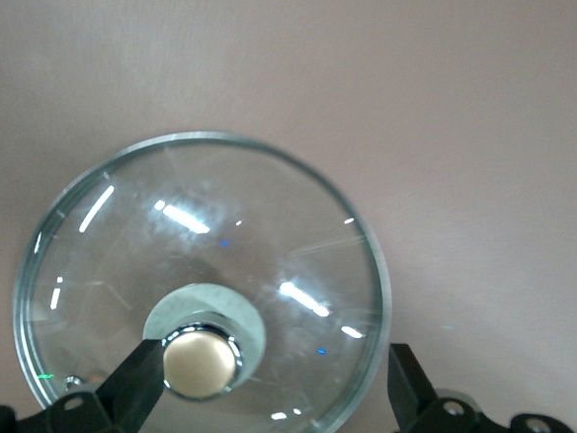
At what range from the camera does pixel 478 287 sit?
279mm

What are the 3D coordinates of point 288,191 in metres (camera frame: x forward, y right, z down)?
(0.255, 0.001, -0.017)

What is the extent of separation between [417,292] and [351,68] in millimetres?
162

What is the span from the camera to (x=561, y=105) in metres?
0.267

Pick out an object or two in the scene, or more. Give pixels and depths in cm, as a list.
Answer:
- knob (201,360): 20.0 cm

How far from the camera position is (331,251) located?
26.3 centimetres

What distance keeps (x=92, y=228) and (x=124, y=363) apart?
5.58 inches

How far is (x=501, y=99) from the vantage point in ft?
0.860

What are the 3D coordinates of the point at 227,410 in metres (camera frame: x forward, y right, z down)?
(0.271, -0.043, 0.138)

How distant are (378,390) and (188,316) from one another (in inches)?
6.28

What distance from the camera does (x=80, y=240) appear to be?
0.246 m

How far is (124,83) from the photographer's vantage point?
0.779ft

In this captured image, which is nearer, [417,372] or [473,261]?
[417,372]

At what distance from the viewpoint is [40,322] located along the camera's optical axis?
25.0cm

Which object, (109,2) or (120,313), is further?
(120,313)

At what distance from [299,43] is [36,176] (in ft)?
0.604

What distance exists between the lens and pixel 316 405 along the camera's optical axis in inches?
10.90
